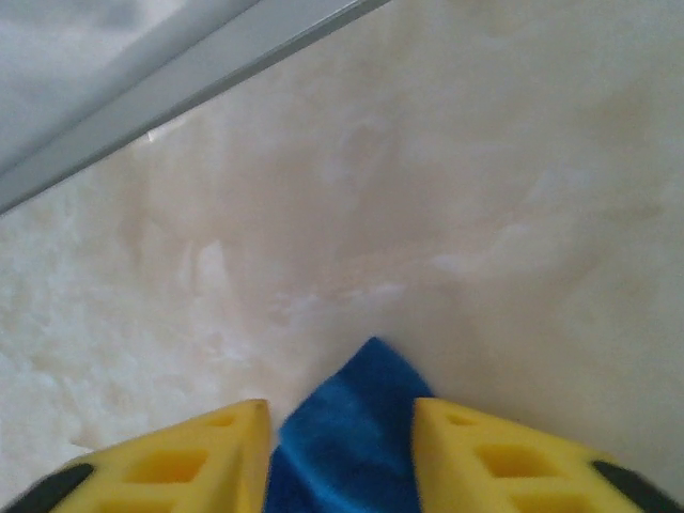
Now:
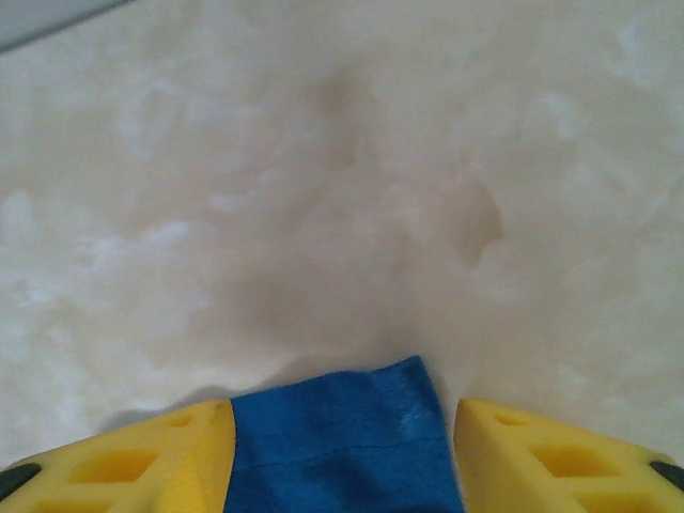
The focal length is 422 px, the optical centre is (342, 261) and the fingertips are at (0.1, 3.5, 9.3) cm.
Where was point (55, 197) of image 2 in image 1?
[249, 246]
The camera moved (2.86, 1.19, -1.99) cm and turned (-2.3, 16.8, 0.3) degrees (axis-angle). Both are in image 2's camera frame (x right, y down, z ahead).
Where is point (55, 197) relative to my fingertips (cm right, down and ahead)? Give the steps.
In image 1: (249, 246)
Lens distortion: too large to triangulate
Depth by eye ≈ 13.2 cm
Right of the camera = (x - centre x) · depth / focal length = (55 - 342) · 13.2 / 422 = -9.0 cm
Down from the camera = (y - centre y) · depth / focal length = (197 - 261) · 13.2 / 422 = -2.0 cm
Offset = (right, down, depth) - fingertips = (-9.0, -2.0, 13.2) - (0.1, 3.5, 9.3) = (-9.1, -5.5, 3.9) cm
Between the fingers? no
